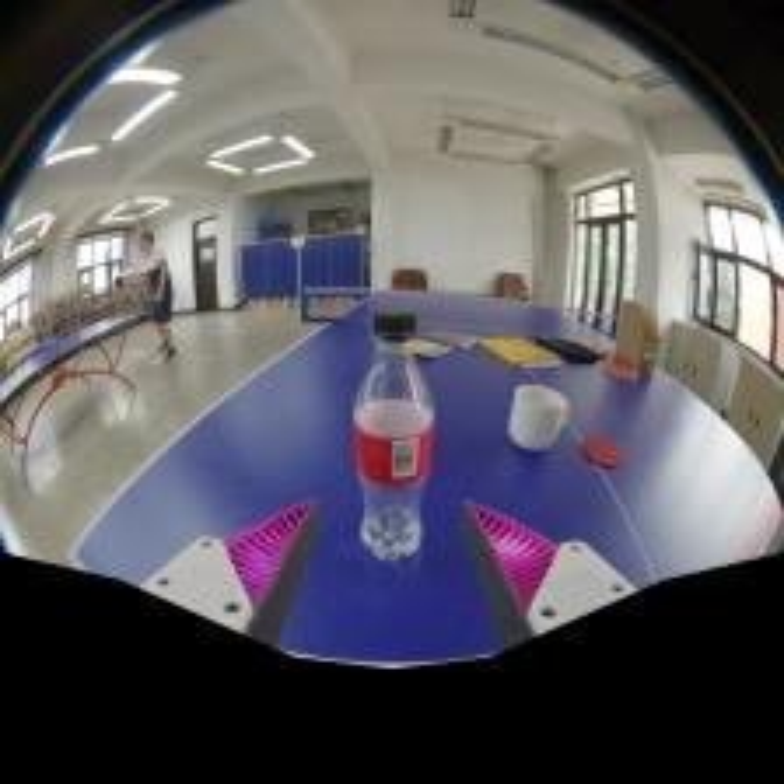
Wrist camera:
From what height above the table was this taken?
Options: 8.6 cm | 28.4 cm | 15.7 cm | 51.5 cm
28.4 cm
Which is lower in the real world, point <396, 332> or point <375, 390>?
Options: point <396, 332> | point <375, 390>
point <375, 390>
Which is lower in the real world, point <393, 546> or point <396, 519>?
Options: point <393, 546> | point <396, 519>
point <393, 546>
